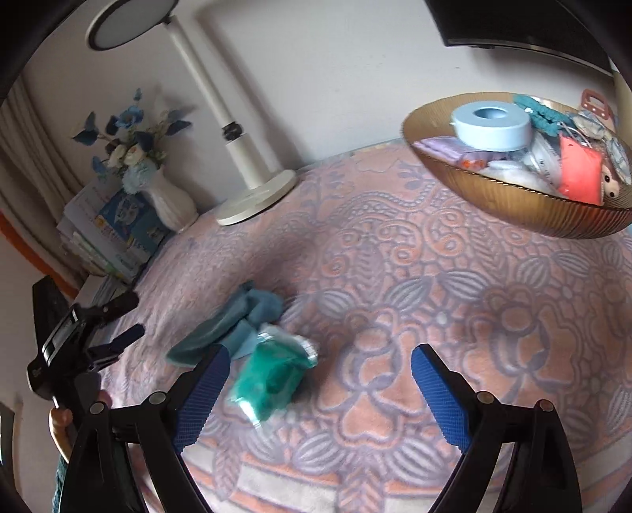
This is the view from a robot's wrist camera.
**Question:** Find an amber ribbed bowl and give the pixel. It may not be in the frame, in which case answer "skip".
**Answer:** (514, 209)

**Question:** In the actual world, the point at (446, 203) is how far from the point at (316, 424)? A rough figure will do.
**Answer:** 21 centimetres

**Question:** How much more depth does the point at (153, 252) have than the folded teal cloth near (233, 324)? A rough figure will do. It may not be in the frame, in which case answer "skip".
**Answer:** 38 centimetres

